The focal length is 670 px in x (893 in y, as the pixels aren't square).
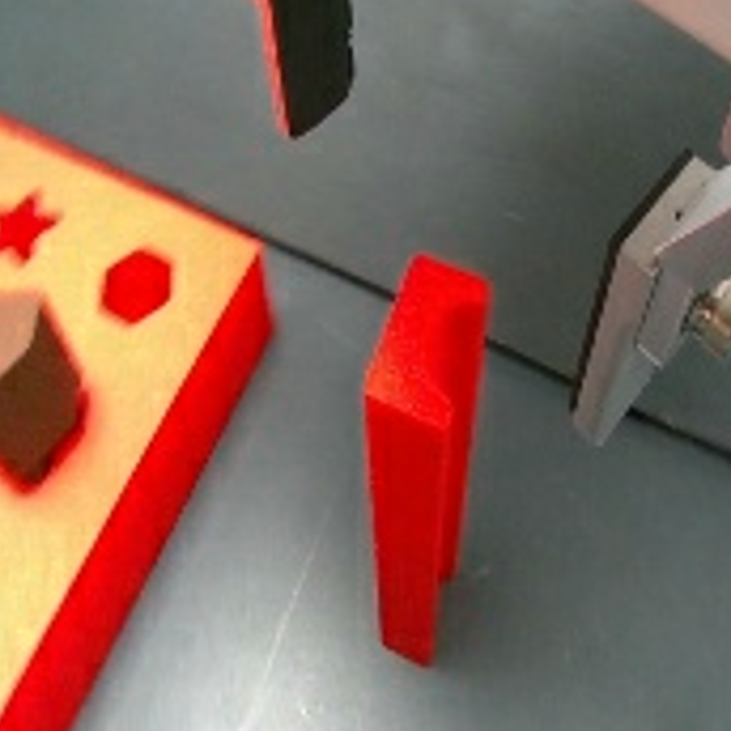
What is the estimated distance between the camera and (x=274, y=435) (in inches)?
13.25

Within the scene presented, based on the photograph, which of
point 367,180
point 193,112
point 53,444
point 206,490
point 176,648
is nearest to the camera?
point 53,444

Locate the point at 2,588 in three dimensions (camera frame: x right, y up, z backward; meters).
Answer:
(-0.134, -0.062, -0.255)

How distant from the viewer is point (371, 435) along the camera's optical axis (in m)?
0.177

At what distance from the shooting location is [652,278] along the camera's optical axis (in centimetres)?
10.8

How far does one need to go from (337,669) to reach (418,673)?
3.5cm

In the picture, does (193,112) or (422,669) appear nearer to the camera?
(422,669)

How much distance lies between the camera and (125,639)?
0.970ft

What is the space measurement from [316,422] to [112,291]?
0.107 metres

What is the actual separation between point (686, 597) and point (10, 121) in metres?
0.445

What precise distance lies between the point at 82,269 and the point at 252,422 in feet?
0.317

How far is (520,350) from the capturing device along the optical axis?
0.341 m

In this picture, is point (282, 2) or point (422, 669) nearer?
point (282, 2)

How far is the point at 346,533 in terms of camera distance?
1.023 ft

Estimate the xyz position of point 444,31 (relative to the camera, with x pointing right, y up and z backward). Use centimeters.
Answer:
(4.0, 12.7, -33.2)

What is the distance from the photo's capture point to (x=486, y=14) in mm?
323

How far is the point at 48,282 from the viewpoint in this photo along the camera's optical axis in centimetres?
31.9

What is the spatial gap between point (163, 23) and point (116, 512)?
0.740 feet

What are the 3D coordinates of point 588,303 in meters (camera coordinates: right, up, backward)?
(0.112, 0.023, -0.325)

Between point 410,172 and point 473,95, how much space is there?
0.145 ft

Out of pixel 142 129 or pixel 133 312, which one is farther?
pixel 142 129

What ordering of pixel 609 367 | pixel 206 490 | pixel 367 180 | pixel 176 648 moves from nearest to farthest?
pixel 609 367 → pixel 176 648 → pixel 206 490 → pixel 367 180

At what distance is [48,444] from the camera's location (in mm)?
267
